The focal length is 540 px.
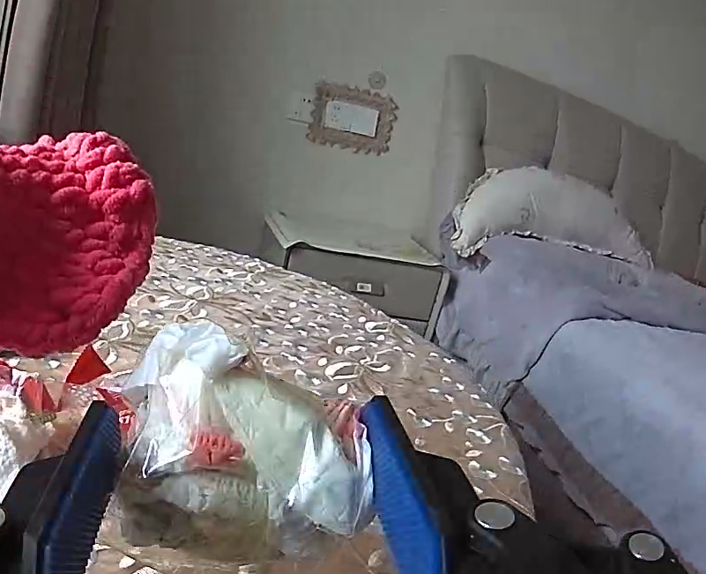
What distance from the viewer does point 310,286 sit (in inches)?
28.60

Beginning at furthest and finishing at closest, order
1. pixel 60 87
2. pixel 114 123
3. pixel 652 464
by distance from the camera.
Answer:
pixel 114 123 → pixel 60 87 → pixel 652 464

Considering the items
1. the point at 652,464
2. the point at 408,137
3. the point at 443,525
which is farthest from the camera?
the point at 408,137

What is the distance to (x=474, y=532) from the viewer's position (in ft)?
0.261

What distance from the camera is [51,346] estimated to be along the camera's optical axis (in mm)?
155

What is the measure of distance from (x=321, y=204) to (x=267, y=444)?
161.1 centimetres

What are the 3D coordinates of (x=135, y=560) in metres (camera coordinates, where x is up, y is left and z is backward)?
(-0.140, 0.104, -0.234)

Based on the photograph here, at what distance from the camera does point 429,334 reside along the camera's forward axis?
1528 mm

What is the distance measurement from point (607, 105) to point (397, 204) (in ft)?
3.156

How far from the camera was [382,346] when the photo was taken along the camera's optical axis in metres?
0.591

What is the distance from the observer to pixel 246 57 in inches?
57.71

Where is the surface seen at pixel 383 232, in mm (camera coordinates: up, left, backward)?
(168, -98, -1687)

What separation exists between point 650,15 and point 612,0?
9.10 inches

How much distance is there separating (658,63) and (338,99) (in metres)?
1.418

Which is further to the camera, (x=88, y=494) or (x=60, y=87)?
(x=60, y=87)

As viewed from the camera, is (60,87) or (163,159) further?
(163,159)

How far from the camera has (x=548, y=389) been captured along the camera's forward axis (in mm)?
1065

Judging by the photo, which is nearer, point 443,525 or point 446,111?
point 443,525

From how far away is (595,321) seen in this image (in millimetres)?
1119

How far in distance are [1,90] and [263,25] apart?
2.579 feet

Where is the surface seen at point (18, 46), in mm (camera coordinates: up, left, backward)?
(499, 655, -867)

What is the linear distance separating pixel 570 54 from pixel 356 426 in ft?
6.610

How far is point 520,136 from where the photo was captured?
5.482 feet
